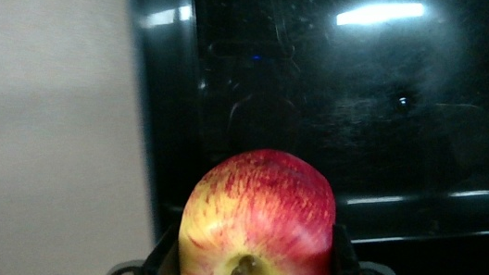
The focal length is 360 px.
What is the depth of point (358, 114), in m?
0.264
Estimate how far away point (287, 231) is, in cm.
12.7
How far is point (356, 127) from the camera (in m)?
0.266
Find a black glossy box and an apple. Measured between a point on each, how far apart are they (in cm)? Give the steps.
Black glossy box: pixel (351, 105), depth: about 26.3 cm
Apple: pixel (258, 243), depth: about 12.6 cm
Gap in the image plane: about 8.0 cm
Depth gap = 26.3 - 12.6 = 13.7 cm
Straight-line distance = sqrt(gap in the image plane^2 + depth gap^2) = sqrt(8.0^2 + 13.7^2) = 15.9 cm
